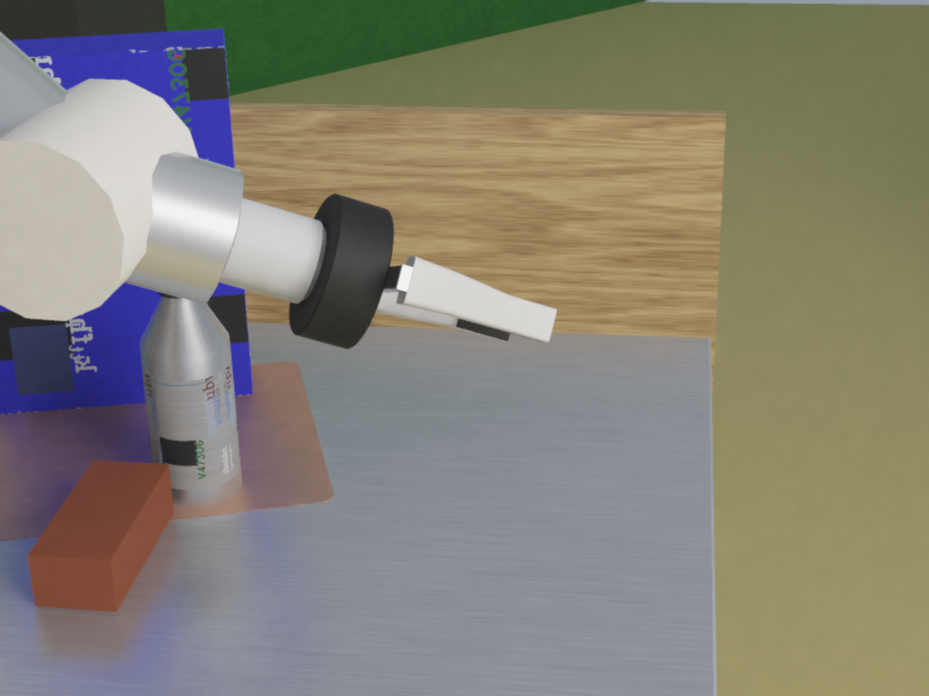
The block at pixel (102, 536) has a depth from the camera of 1.12 m.
The 3D distance between the bottle at pixel (191, 401) and the block at pixel (102, 536) comes to 0.12 m.
Measured in 3D, the distance from pixel (438, 568) to pixel (4, 390) is 0.41 m.
The camera sees pixel (4, 390) at a depth of 1.35 m.
